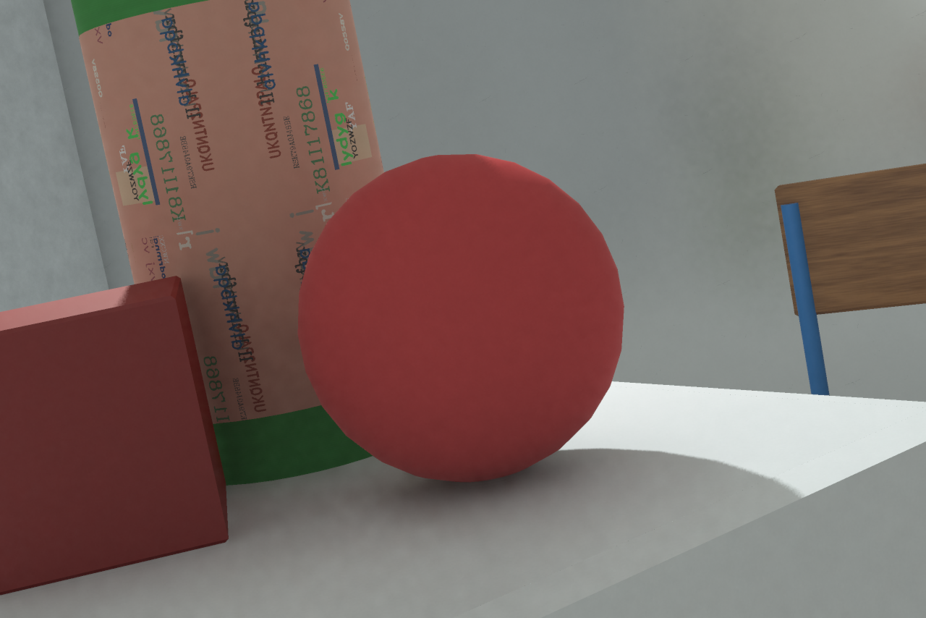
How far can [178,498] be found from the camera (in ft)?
0.927

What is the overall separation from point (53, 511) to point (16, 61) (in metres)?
4.582

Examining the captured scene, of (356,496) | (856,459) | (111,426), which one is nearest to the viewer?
(856,459)

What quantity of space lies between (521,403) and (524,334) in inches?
0.53

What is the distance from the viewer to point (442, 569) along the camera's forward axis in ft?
0.796

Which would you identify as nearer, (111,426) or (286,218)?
(111,426)

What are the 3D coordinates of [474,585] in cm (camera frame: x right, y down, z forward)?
(0.2, 4.5, 23.1)

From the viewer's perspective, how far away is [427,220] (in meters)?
0.267

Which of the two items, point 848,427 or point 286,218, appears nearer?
point 848,427

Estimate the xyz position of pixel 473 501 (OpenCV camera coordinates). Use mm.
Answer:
(2, 38, 281)

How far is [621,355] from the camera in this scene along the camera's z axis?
404.5 centimetres

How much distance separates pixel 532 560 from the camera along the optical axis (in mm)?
238

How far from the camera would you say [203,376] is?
0.331 meters

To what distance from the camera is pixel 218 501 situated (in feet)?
0.931

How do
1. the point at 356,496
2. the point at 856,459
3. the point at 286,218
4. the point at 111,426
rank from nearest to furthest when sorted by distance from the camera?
the point at 856,459
the point at 111,426
the point at 356,496
the point at 286,218

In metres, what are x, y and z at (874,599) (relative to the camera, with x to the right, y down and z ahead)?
(0.072, 0.051, 0.252)

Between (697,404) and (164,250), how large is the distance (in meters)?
0.127

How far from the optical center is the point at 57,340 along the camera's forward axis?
10.84 inches

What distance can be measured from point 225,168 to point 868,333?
3572 mm

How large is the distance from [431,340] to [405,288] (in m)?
0.011

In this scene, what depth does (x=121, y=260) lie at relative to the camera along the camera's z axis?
4.791 meters

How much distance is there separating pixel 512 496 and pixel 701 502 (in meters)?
0.042
